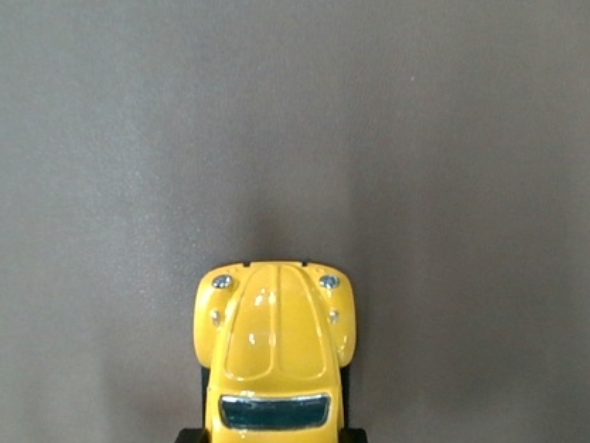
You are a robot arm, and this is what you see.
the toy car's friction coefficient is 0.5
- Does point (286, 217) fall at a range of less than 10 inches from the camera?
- Yes.
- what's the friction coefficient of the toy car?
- the toy car's friction coefficient is 0.5.
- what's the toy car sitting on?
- it's sitting on a plain greyish surface.
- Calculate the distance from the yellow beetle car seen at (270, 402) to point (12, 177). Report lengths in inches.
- 4.1 inches.
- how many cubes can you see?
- there aren't any cubes in view.
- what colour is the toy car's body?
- bright yellow
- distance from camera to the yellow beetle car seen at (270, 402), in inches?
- 5.6 inches.
